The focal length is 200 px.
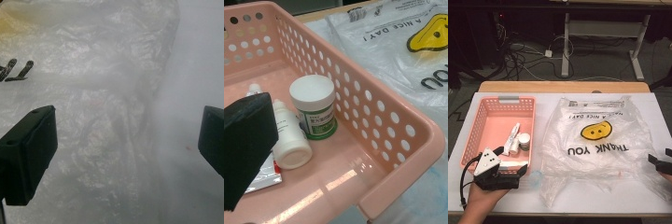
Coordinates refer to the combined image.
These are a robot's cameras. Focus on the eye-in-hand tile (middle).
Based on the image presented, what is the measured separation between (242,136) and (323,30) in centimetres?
38.0

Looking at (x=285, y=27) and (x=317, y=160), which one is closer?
(x=317, y=160)

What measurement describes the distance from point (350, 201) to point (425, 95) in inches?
6.43

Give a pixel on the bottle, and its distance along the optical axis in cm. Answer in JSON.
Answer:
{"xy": [287, 135], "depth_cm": 18.3}

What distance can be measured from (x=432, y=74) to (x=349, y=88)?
169 mm

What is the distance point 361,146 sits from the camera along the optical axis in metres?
0.203

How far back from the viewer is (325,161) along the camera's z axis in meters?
0.197

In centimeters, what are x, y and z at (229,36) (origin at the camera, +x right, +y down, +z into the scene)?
(-13.5, -9.7, 28.1)

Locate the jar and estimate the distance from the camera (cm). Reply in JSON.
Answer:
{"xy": [314, 112], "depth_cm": 18.7}

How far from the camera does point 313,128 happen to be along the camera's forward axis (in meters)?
0.205

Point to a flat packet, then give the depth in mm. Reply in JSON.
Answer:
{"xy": [264, 175], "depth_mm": 186}

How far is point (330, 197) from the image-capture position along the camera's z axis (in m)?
0.173

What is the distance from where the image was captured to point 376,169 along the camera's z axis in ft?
0.608

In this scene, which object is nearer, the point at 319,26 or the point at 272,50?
the point at 272,50

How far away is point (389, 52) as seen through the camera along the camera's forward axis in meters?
0.322

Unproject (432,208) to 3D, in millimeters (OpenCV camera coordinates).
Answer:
(79, 79, 155)

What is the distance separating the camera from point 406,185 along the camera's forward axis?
0.089m

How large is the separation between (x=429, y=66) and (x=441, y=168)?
17.6cm

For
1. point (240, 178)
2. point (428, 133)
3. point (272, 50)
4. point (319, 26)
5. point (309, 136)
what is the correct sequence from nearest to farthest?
point (240, 178), point (428, 133), point (309, 136), point (272, 50), point (319, 26)

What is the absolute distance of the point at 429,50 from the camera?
306 mm
